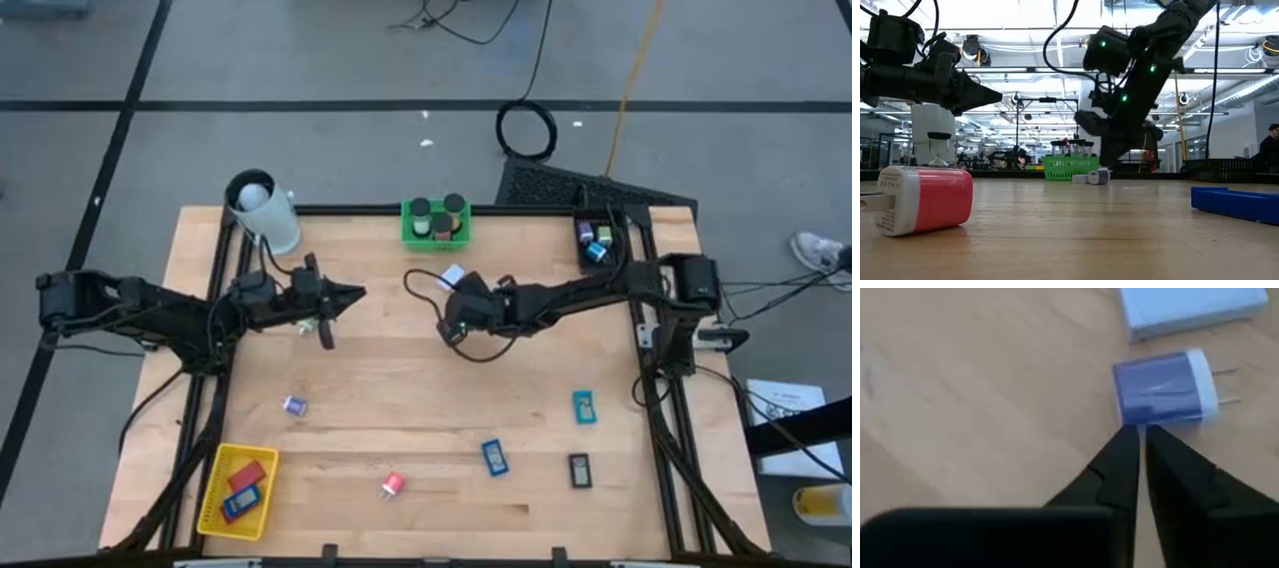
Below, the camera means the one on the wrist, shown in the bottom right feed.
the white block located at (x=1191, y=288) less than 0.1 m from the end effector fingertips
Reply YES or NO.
YES.
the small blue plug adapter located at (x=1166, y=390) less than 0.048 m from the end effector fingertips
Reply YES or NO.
YES.
